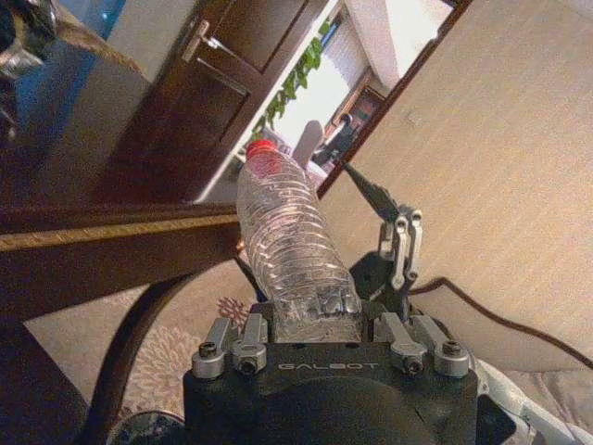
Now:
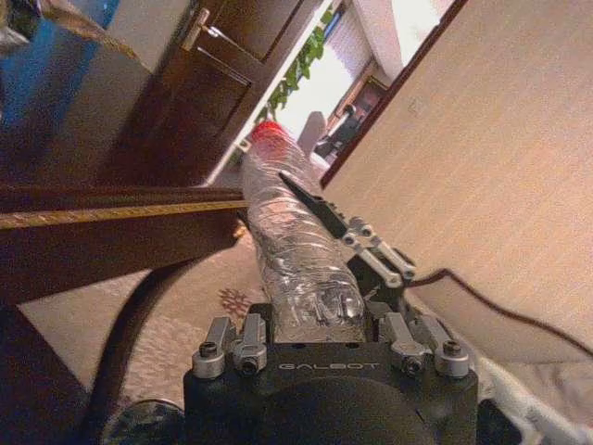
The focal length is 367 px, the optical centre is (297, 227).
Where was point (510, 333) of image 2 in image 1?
[507, 341]
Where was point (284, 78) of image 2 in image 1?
[282, 88]
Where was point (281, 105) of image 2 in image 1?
[278, 114]
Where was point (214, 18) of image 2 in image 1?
[214, 29]
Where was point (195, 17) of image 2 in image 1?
[195, 28]
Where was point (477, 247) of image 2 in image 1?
[474, 256]
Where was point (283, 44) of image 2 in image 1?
[282, 55]
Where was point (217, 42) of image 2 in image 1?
[216, 53]
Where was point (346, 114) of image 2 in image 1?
[342, 123]
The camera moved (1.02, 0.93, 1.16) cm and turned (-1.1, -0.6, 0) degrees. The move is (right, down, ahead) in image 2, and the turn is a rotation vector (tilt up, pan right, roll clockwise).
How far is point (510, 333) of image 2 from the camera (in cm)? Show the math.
In image 1: (507, 341)
Lens distortion: small
With the camera's turn undone = (507, 341) rotated by (1.1, 0.6, 0) degrees = (511, 334)
Shift in x = 511 - 510 = 1 px, too small to triangulate
Depth by eye ≈ 213.1 cm
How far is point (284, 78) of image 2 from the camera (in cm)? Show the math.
In image 1: (282, 88)
Lens distortion: small
With the camera's turn undone = (282, 88) rotated by (1.1, 0.6, 0) degrees = (286, 80)
Shift in x = 286 - 284 = 2 px, too small to triangulate
Depth by eye ≈ 350.0 cm
